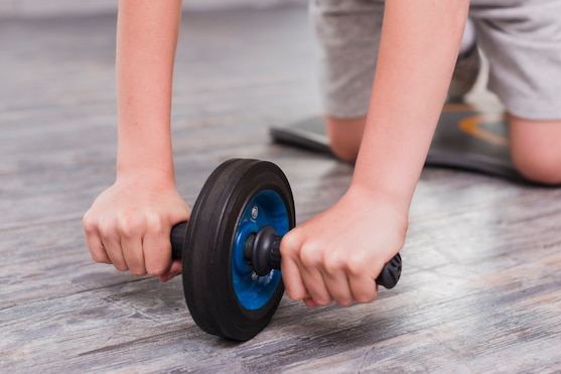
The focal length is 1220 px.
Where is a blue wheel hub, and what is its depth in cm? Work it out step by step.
Pixel: (247, 227)
Endpoints: (247, 308), (266, 190)
Apparent size = sqrt((266 - 247)^2 + (308 - 190)^2) = 120 px
Actual size ≈ 10.5 cm
Depth = focal length * actual size / apparent size = 1220 * 10.5 / 120 = 106.8 cm
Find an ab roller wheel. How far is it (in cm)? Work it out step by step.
Pixel: (240, 248)
Endpoints: (226, 337), (254, 161)
Apparent size = sqrt((254 - 226)^2 + (337 - 161)^2) = 178 px
Actual size ≈ 14.8 cm
Depth = focal length * actual size / apparent size = 1220 * 14.8 / 178 = 101.4 cm
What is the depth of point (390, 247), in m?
1.021
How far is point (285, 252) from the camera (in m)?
1.019
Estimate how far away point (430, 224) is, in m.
1.389
